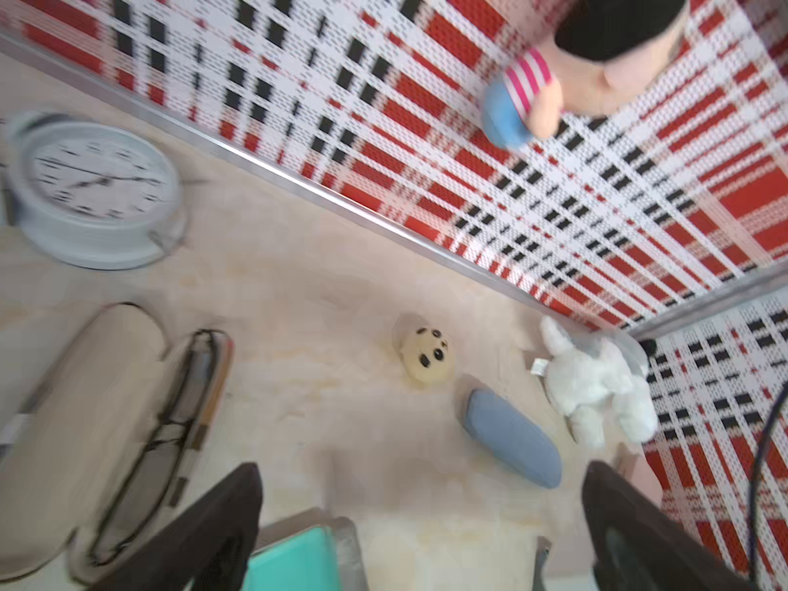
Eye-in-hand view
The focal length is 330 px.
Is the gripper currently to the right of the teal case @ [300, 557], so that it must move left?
Yep.

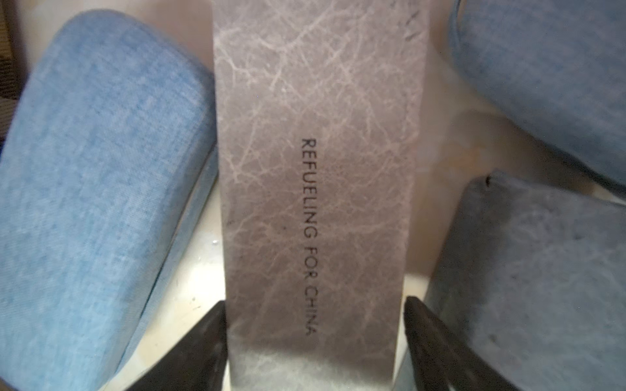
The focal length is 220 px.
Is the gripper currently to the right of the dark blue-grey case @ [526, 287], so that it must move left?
Nope.

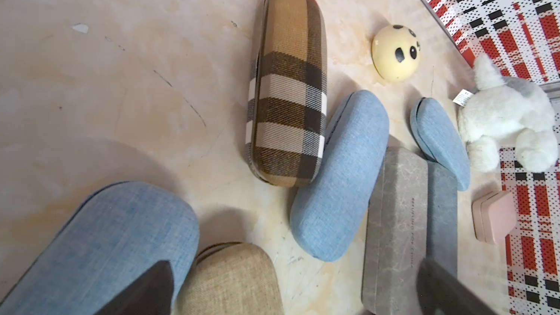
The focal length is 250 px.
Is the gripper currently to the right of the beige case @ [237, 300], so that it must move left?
Yep.

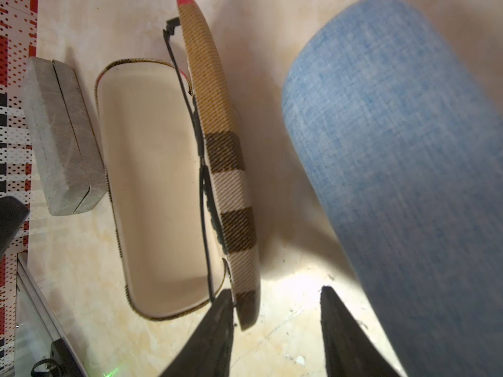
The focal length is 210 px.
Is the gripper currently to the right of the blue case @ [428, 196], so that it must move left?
Nope.

